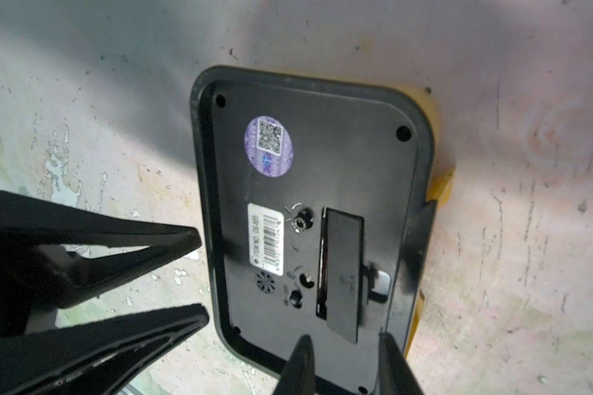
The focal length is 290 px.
the black cover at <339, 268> observed depth: 5 inches.
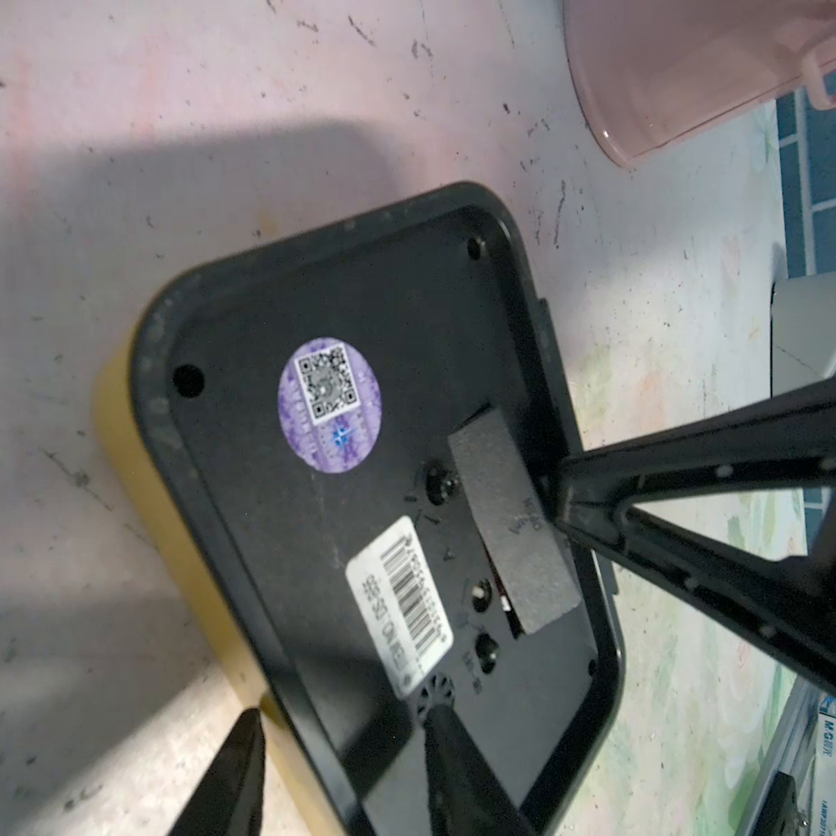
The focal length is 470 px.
the pink pencil cup at <707, 72> observed depth: 7 inches.
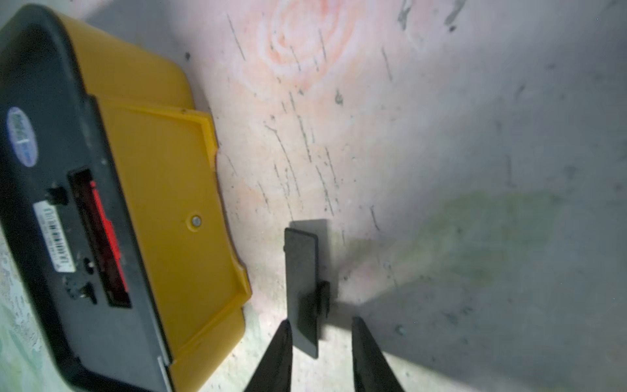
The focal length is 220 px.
the flat black cover at <302, 271> observed depth: 4 inches.
